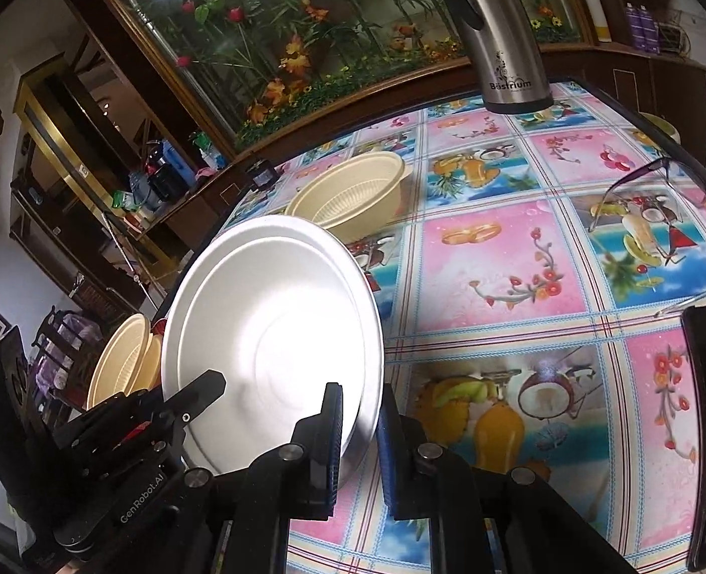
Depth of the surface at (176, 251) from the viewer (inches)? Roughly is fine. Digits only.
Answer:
82
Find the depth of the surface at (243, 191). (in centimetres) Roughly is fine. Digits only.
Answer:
75
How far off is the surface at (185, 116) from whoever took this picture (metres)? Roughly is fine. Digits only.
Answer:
1.41
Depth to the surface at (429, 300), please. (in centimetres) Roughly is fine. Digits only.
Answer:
23
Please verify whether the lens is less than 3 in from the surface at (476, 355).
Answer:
No.
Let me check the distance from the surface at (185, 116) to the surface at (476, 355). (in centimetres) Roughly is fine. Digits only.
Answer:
192
